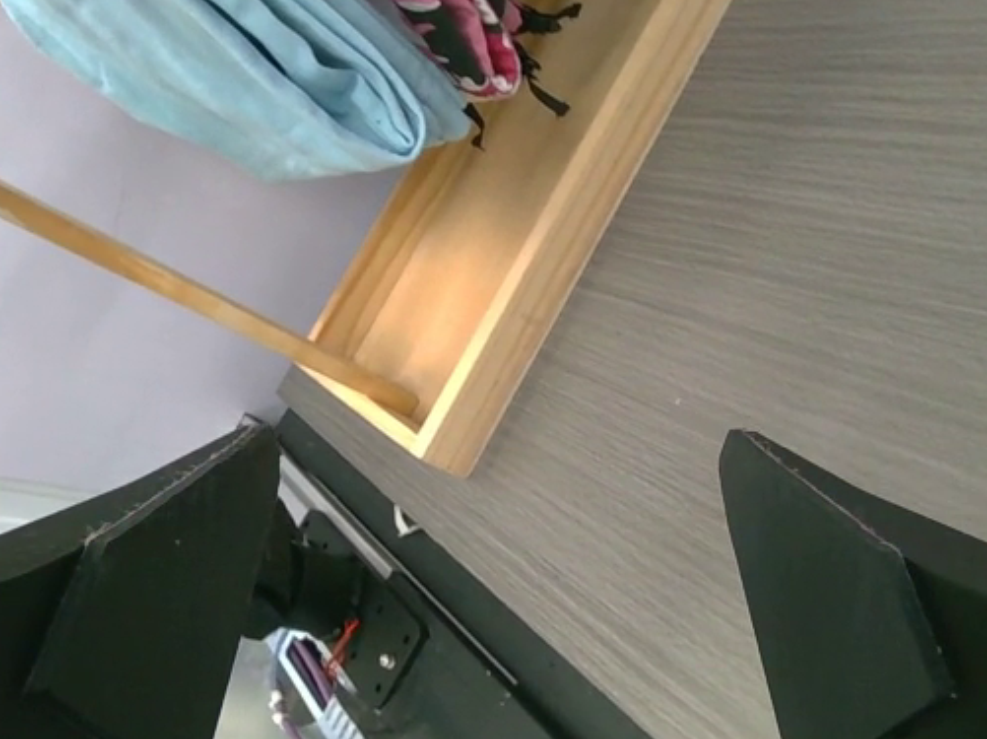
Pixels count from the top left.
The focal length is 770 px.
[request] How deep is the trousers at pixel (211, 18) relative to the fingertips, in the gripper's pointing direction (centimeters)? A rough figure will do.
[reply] ~30 cm
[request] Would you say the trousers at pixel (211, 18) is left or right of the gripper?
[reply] left
